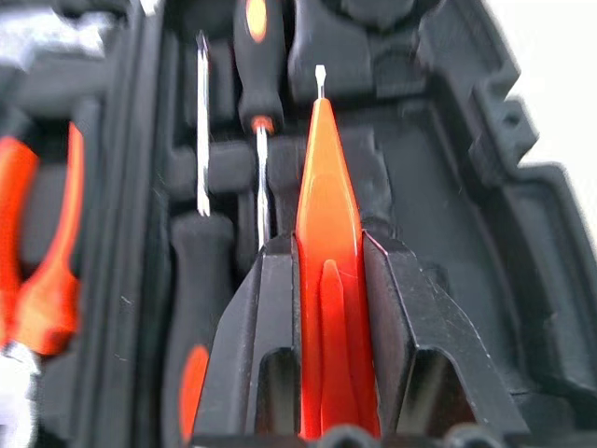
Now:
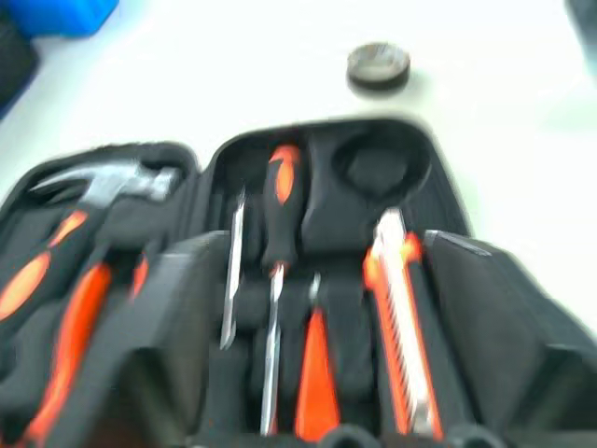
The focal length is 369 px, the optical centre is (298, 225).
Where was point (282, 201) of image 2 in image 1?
[257, 39]
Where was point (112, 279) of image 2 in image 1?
[40, 157]
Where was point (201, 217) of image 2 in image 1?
[150, 69]
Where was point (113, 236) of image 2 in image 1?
[32, 105]
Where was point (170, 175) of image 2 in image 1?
[103, 23]
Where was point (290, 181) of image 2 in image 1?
[266, 15]
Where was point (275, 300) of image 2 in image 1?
[261, 158]
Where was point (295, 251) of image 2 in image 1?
[280, 101]
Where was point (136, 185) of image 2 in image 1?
[60, 41]
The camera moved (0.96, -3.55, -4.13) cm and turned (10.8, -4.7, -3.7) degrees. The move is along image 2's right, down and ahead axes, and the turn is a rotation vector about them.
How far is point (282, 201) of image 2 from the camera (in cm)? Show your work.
Match in image 1: (257, 39)
Lens distortion: small
Corrected for the turn = (257, 39) rotated by (-10.8, 4.7, 3.7) degrees = (298, 119)
Disparity in y = 119 - 201 = -82 px
Pixels from centre = 119 - 225 = -106 px
Depth = (focal length · move down - pixels from centre · move ahead) / disparity = (369 · (-3.55) - (-106) · (-4.13)) / (-82) = (-1309.95 - 437.78) / (-82) = -1747.73 / (-82) = 21.3 cm
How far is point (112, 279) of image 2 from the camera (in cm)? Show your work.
Match in image 1: (40, 157)
Lens distortion: small
Corrected for the turn = (40, 157) rotated by (-10.8, 4.7, 3.7) degrees = (90, 215)
Disparity in y = 215 - 279 = -64 px
Pixels from centre = 215 - 225 = -10 px
Depth = (focal length · move down - pixels from centre · move ahead) / disparity = (369 · (-3.55) - (-10) · (-4.13)) / (-64) = (-1309.95 - 41.3) / (-64) = -1351.25 / (-64) = 21.1 cm
